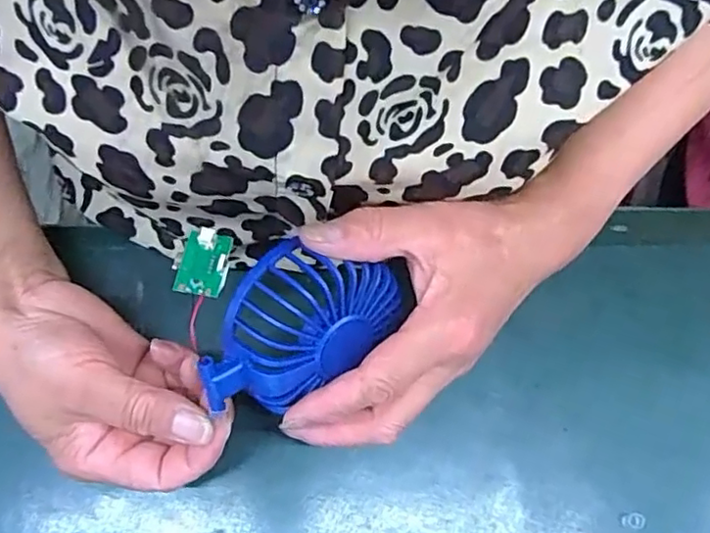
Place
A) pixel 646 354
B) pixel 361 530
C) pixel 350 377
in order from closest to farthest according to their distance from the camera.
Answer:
pixel 350 377 < pixel 361 530 < pixel 646 354

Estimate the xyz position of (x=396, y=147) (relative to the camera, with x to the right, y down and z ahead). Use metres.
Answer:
(0.015, -0.045, 0.249)

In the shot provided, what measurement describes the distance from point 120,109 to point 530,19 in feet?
0.498

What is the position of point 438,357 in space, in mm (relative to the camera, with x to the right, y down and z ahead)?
(35, 40, 264)

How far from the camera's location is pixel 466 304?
0.874 ft

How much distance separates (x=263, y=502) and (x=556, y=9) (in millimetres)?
262

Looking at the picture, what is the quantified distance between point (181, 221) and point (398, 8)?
149 millimetres

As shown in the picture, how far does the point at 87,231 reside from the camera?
1.187ft

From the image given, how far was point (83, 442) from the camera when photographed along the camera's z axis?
265 mm

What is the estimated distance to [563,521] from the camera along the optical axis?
330mm

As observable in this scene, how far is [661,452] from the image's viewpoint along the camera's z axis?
0.353m

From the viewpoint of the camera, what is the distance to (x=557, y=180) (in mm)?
306

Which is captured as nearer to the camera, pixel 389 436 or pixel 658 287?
pixel 389 436

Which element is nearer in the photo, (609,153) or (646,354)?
(609,153)

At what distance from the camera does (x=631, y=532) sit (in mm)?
330

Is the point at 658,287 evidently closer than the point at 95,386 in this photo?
No

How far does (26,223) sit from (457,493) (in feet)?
0.889

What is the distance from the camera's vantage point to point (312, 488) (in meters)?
0.324

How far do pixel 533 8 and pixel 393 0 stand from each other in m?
0.051

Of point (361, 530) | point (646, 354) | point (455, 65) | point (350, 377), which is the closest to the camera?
point (455, 65)

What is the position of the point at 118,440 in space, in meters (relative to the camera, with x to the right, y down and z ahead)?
(-0.111, 0.082, 0.271)

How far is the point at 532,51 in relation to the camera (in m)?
0.240

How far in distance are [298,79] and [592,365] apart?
247mm
